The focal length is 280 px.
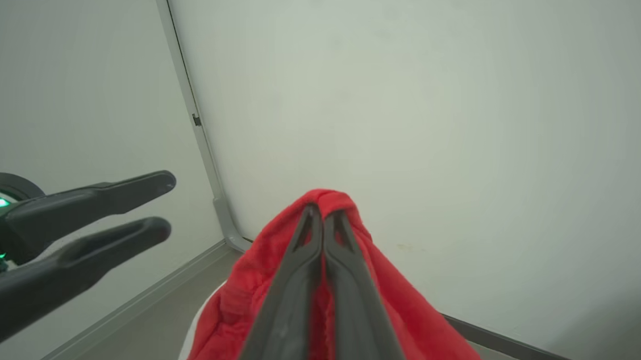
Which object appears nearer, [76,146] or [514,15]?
[514,15]

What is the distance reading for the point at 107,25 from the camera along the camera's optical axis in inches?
26.97

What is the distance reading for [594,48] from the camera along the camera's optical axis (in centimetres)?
32.0

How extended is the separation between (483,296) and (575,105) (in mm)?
381

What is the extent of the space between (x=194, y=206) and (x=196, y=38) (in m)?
0.47

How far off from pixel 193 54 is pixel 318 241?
858 millimetres

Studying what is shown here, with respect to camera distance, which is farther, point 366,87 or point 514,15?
point 366,87

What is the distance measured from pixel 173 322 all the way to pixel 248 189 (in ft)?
1.40

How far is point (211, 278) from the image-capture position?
0.91 metres

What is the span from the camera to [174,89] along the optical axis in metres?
0.81

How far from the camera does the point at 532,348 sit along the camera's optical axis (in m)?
0.50

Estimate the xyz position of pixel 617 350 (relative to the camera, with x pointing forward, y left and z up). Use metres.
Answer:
(0.337, -0.424, -0.242)

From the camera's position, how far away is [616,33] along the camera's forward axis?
303 millimetres

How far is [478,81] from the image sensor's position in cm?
41.2

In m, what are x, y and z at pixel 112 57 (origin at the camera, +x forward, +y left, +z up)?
(0.693, 0.485, 0.286)

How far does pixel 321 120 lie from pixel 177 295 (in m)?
0.70

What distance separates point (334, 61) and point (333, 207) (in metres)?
0.50

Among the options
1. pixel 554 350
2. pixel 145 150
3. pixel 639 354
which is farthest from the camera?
pixel 145 150

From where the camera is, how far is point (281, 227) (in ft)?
0.40

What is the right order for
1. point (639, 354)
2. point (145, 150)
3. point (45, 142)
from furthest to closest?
1. point (145, 150)
2. point (45, 142)
3. point (639, 354)

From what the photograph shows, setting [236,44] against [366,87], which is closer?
[366,87]

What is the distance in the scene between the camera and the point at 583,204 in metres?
0.38

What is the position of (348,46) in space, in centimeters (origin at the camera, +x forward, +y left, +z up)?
(51.9, -5.2, 23.8)
